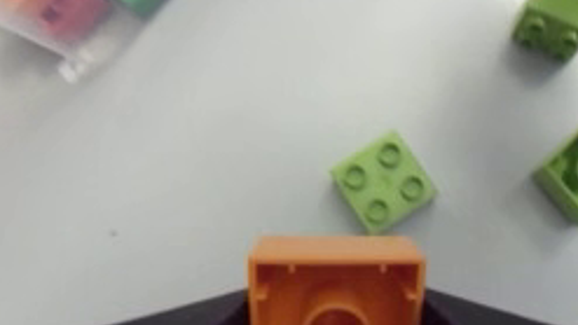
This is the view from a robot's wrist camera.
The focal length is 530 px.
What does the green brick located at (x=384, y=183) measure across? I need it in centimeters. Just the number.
3.0
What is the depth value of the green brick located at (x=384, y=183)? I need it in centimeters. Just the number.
20.6
